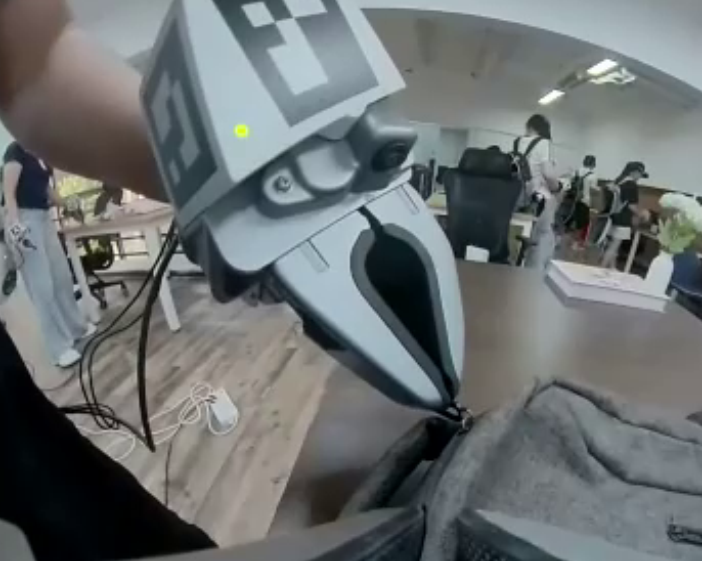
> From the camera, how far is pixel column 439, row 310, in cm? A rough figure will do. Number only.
15
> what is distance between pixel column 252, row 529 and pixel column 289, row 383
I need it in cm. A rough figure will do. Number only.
71
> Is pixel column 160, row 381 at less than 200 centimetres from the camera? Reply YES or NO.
YES
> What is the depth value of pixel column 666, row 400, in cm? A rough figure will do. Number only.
23
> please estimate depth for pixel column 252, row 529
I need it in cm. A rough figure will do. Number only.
76
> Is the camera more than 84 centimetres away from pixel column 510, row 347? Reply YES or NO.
NO
